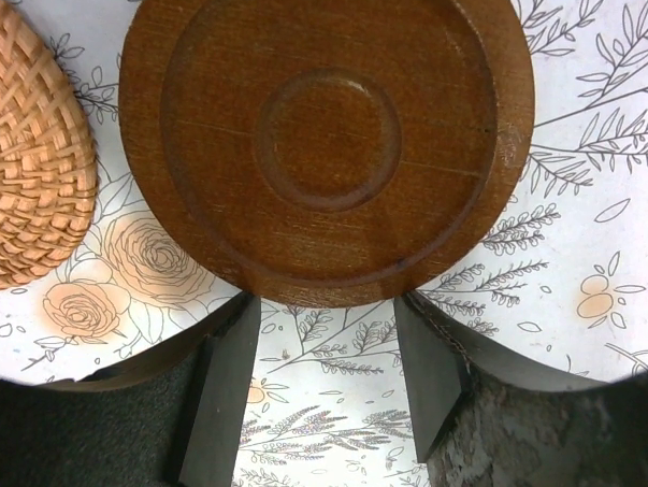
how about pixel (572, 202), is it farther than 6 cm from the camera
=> Yes
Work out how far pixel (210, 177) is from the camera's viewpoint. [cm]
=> About 12.0 cm
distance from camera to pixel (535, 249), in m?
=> About 0.141 m
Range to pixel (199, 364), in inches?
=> About 3.3 in
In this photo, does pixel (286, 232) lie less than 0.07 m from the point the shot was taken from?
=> No
